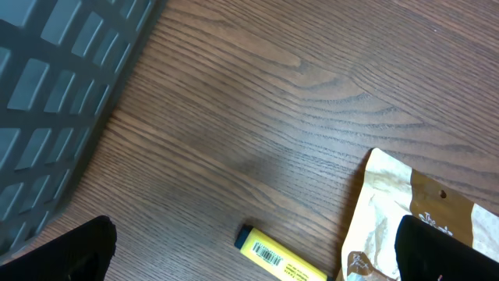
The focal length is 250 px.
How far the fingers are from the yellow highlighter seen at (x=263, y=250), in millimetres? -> Around 145 mm
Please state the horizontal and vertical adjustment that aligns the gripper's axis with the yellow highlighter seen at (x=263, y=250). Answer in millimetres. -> Right by 12 mm; down by 114 mm
